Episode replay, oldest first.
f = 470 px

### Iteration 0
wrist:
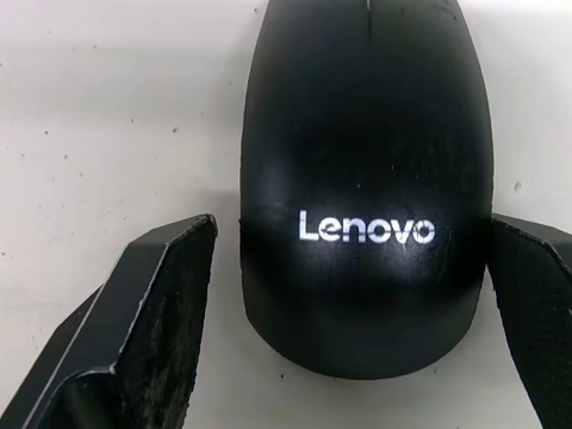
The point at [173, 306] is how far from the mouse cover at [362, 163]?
4.5 cm
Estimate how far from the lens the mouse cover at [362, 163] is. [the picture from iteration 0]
9.2 cm

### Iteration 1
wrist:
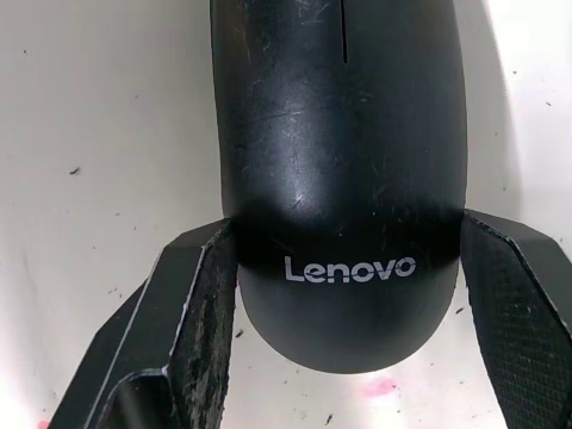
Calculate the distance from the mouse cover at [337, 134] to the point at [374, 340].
4.1 cm
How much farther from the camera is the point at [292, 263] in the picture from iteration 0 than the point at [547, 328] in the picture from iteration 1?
2.9 cm
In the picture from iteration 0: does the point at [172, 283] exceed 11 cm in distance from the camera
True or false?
False
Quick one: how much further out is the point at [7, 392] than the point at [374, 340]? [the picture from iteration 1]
4.4 cm
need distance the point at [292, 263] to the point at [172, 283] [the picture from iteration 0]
2.5 cm
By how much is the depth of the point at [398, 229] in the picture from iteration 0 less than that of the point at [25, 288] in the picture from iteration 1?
4.3 cm
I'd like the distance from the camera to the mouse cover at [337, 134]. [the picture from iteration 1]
8.6 cm
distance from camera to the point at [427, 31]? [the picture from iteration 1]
9.2 cm
